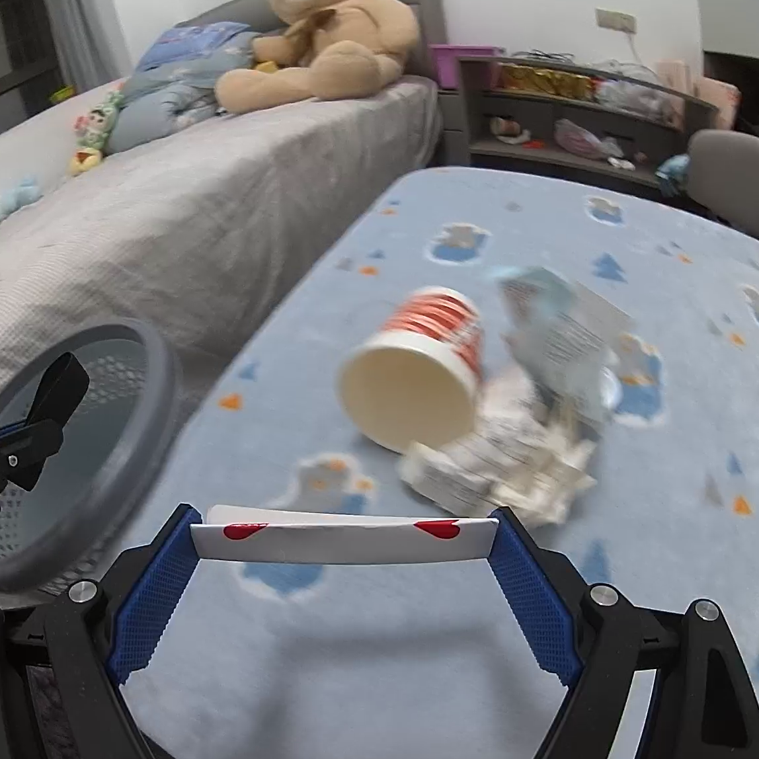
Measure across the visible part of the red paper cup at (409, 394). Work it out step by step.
Real span: about 8.6 cm
Edges: (367, 437), (478, 324)
Span in pixels = sqrt((478 - 367)^2 + (437 - 324)^2) = 158 px
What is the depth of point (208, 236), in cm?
53.9
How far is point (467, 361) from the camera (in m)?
0.185
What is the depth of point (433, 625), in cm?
15.8
